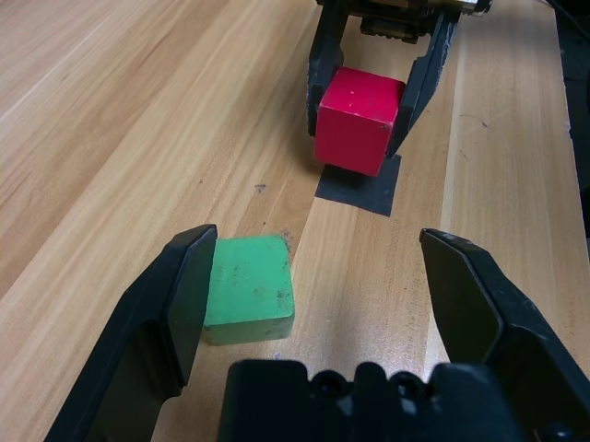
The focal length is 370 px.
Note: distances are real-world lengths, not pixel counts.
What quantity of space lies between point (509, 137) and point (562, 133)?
0.043 m

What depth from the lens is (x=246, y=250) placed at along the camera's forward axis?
166 mm

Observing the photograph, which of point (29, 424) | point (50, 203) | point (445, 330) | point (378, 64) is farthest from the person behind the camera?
point (378, 64)

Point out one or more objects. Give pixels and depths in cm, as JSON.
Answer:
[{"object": "green block", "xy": [246, 287], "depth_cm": 15.7}]

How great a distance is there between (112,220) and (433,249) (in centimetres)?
18.4

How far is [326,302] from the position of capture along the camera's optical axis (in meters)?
0.196

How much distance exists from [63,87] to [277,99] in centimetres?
16.4

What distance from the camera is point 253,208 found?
225 mm

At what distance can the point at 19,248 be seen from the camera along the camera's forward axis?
204mm

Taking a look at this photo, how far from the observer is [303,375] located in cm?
6.2

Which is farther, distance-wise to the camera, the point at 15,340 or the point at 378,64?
the point at 378,64

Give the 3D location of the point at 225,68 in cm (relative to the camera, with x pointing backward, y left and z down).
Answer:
(-29.4, 5.7, -12.6)

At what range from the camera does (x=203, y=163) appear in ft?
0.795

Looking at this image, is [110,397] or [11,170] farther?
[11,170]

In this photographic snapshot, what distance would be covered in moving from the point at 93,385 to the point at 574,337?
0.224m

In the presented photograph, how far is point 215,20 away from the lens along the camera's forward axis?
0.328 meters

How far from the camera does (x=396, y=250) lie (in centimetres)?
21.4

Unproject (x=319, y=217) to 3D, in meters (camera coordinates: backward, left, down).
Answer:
(-0.224, -0.015, -0.003)
